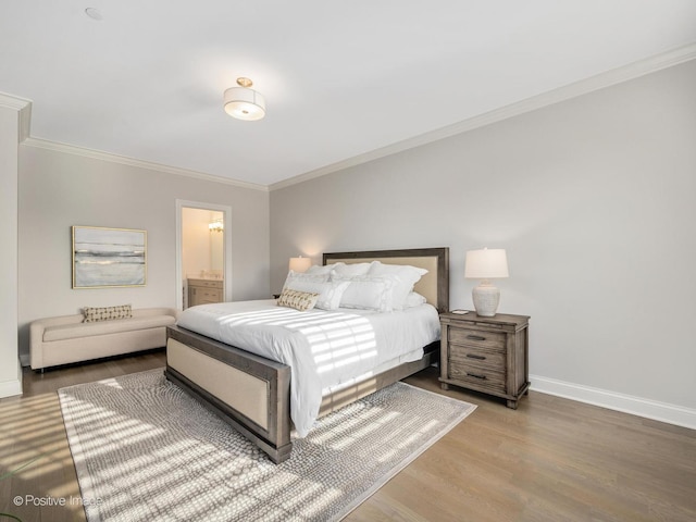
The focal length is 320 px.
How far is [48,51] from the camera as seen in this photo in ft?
7.30

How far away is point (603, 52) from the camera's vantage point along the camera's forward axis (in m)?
2.30

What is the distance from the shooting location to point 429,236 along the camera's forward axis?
3.71 m

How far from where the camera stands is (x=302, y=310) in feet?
10.0

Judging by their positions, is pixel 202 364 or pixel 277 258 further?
pixel 277 258

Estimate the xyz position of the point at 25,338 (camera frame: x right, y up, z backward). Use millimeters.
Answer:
(-3721, -897, -3748)

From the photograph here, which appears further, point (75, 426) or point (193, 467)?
point (75, 426)

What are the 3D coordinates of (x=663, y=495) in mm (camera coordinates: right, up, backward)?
(1569, -1164, -1613)

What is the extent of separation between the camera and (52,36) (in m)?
2.08

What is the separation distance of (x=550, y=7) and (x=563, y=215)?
61.4 inches

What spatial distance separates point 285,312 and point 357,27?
7.21 feet

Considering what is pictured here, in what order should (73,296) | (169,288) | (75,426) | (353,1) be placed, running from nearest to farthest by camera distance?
1. (353,1)
2. (75,426)
3. (73,296)
4. (169,288)

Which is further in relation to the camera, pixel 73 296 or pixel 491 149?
pixel 73 296

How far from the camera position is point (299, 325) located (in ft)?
7.27

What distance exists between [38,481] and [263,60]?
2.87 m

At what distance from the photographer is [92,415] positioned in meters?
2.45

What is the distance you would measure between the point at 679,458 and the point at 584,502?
0.87 m

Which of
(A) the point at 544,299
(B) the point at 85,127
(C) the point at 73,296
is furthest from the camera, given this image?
(C) the point at 73,296

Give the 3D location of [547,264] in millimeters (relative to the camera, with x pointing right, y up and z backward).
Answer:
(1757, -34, -2859)

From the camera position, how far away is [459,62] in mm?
2377

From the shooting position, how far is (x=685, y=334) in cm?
228

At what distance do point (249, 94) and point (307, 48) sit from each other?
0.62 meters

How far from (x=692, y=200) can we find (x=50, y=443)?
4.59m
